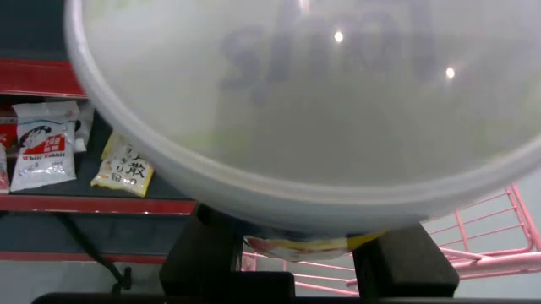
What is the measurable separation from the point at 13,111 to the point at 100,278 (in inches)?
25.27

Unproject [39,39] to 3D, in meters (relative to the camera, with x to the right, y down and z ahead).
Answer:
(-0.261, -0.129, 0.318)

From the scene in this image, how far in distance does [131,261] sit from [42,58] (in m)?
0.905

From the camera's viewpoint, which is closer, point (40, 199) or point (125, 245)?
point (40, 199)

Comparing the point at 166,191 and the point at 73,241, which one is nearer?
the point at 166,191

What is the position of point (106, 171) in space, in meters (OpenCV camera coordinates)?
(-0.388, 0.046, 0.667)

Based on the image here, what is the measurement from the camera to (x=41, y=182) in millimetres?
656

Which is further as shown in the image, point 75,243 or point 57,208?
point 75,243

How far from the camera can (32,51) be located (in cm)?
30.5

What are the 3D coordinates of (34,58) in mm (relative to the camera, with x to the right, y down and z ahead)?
(-254, -102, 303)

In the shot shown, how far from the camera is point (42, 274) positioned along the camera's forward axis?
1007 mm

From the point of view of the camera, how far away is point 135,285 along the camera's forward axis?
102.5cm

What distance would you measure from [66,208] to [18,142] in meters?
0.197

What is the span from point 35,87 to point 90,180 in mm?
417

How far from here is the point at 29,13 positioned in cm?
34.5

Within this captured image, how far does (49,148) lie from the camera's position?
670 mm

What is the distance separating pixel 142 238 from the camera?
1.004 metres

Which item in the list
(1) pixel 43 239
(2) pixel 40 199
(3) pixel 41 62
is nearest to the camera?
(3) pixel 41 62

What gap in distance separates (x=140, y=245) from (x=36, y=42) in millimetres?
844

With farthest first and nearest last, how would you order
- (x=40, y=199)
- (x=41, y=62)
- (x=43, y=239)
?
(x=43, y=239) > (x=40, y=199) > (x=41, y=62)

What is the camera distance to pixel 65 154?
0.672 meters

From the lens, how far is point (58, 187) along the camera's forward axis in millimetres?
661

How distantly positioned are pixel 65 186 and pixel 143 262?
0.480 metres
